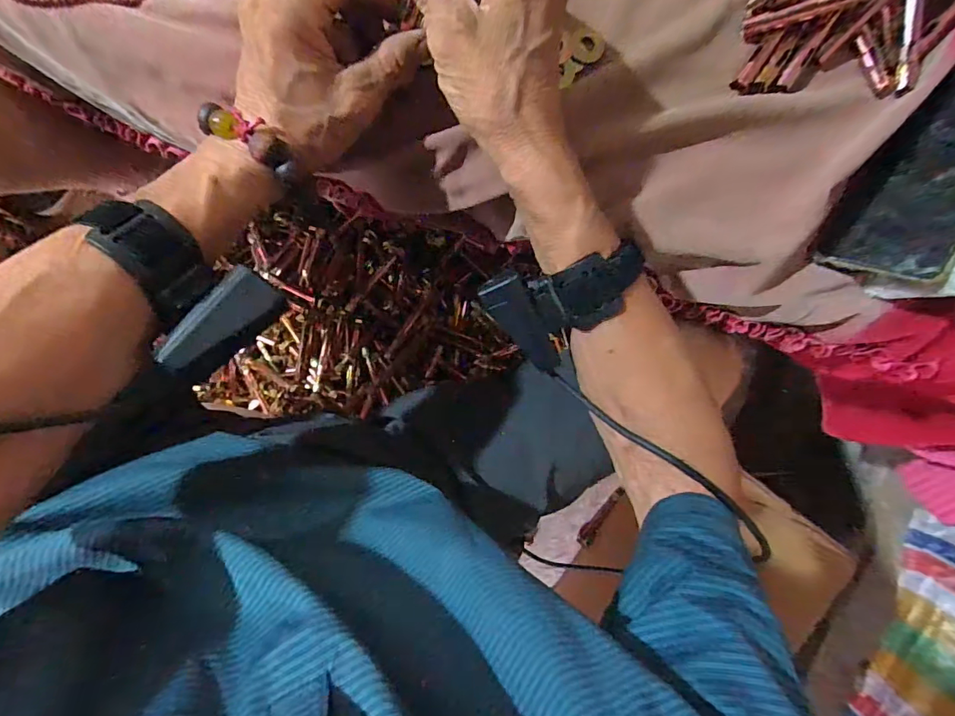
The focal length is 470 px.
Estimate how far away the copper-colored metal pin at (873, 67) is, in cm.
32.7
